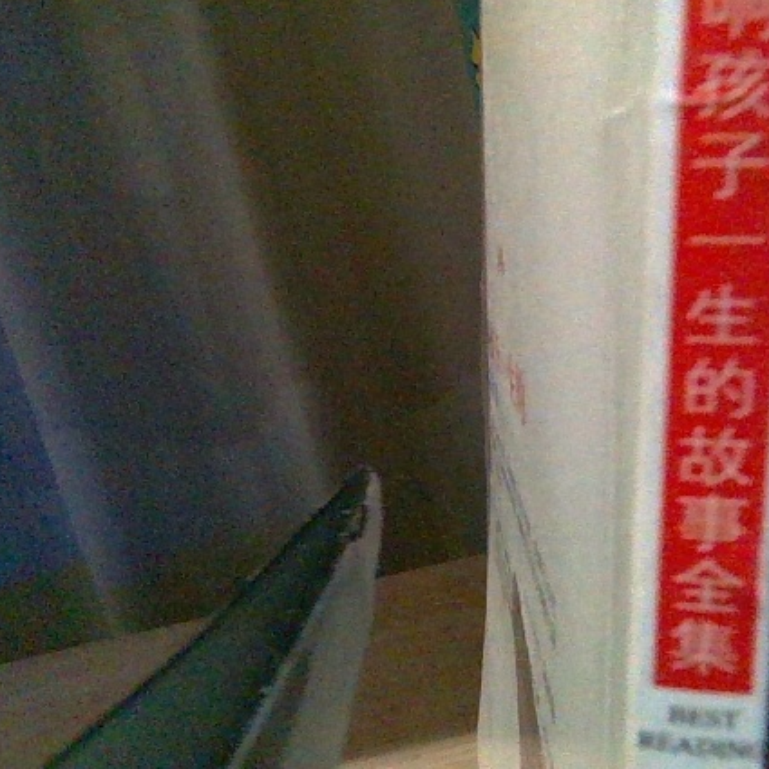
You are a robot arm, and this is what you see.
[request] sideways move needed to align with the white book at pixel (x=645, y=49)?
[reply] right 0.7 centimeters
